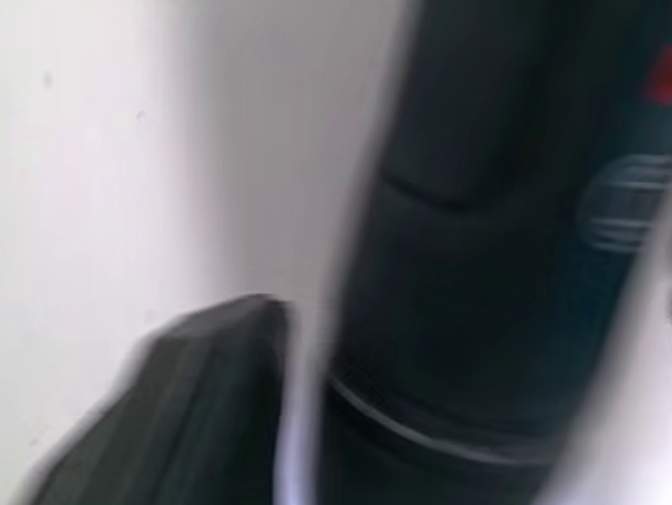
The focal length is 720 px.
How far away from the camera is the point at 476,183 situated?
3.00 inches

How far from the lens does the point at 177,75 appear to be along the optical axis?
0.119 meters

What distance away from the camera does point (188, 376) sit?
73mm

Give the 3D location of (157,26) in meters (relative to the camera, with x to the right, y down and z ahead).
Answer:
(-0.028, -0.036, 0.117)

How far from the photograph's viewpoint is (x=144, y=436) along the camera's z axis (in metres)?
0.066

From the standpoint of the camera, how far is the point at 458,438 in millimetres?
88

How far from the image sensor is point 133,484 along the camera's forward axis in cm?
6.3

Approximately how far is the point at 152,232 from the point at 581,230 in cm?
8.1

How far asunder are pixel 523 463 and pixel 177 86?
0.260 ft

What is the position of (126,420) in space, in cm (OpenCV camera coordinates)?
(-1.9, 1.5, 6.8)

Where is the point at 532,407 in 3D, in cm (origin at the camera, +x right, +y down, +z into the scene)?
(2.5, 1.9, 8.7)

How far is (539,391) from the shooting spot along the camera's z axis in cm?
8.6

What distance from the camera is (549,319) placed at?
8.1 cm

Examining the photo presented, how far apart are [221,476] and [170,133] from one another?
0.236 feet

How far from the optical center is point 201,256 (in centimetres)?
12.8
